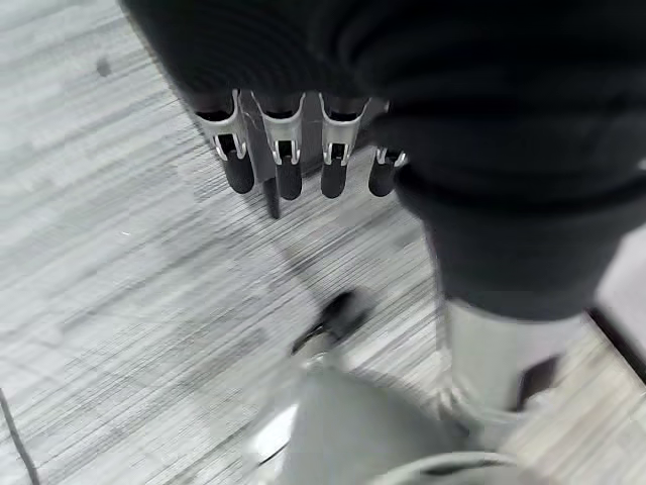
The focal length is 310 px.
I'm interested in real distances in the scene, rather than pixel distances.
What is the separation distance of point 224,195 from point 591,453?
0.928m

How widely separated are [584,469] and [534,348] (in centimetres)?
81.0

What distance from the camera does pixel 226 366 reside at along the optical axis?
61.0 cm

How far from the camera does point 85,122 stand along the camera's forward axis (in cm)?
70.2

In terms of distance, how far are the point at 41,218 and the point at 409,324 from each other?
30.92 inches

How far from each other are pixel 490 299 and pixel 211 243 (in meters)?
0.649

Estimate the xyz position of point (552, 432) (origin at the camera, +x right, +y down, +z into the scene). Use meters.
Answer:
(0.449, 0.346, 0.637)

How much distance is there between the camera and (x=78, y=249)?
0.636m

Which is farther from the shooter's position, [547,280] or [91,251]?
[91,251]

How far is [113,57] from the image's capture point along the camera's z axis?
0.746 metres

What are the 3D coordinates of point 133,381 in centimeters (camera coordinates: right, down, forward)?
(-36.7, 22.4, 59.2)

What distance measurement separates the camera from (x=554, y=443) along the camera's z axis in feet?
2.075

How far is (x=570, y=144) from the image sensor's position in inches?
2.03

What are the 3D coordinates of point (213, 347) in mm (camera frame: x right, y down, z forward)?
(-227, 167, 616)

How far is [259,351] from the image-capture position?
62.0 cm

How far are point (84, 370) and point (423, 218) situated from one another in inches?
28.90

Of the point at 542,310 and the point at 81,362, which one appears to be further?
the point at 81,362

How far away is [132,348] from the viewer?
60.5cm

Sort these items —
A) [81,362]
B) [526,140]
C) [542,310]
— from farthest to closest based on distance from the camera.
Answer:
[81,362] → [542,310] → [526,140]

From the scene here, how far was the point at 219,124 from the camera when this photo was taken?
13.0 cm

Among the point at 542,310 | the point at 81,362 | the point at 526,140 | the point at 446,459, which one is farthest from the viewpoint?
the point at 81,362

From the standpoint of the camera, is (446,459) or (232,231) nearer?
(446,459)

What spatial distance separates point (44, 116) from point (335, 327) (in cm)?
79.5
